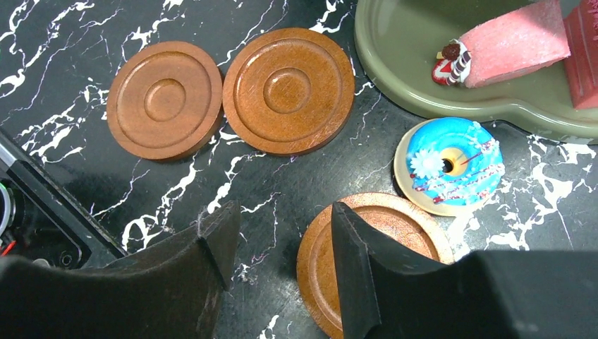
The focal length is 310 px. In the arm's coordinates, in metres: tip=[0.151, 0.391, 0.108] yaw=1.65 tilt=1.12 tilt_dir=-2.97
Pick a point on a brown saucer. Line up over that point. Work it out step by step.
Brown saucer: pixel (289, 81)
Going straight down, the gripper lands at: (309, 222)
Offset right in the image: about -0.014 m
Offset up in the image: about 0.115 m
Image right, in the arm's axes = (cos(yaw), sin(yaw)) = (cos(1.65), sin(1.65)) = (-0.079, 0.997)
Image up, in the arm's axes = (-sin(yaw), cos(yaw)) = (-0.997, -0.079)
Move = offset right * image right + offset up * image up = -0.014 * (-0.079, 0.997) + 0.115 * (-0.997, -0.079) = (-0.114, -0.023) m
Target = tip + move = (0.151, 0.391) + (-0.114, -0.023) = (0.037, 0.368) m
Distance to move = sqrt((-0.114)^2 + (-0.023)^2) = 0.116 m
Lined up before the move (within 0.02 m)? 0.116 >= 0.02, so no
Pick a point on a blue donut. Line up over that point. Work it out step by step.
Blue donut: pixel (458, 134)
Going straight down, the gripper lands at: (309, 222)
Offset right in the image: about 0.106 m
Offset up in the image: about 0.054 m
Image right, in the arm's axes = (cos(yaw), sin(yaw)) = (cos(1.65), sin(1.65)) = (-0.079, 0.997)
Image up, in the arm's axes = (-sin(yaw), cos(yaw)) = (-0.997, -0.079)
Move = offset right * image right + offset up * image up = 0.106 * (-0.079, 0.997) + 0.054 * (-0.997, -0.079) = (-0.062, 0.101) m
Target = tip + move = (0.151, 0.391) + (-0.062, 0.101) = (0.089, 0.492) m
Distance to move = sqrt((-0.062)^2 + 0.101^2) = 0.119 m
Lined up before the move (within 0.02 m)? 0.119 >= 0.02, so no
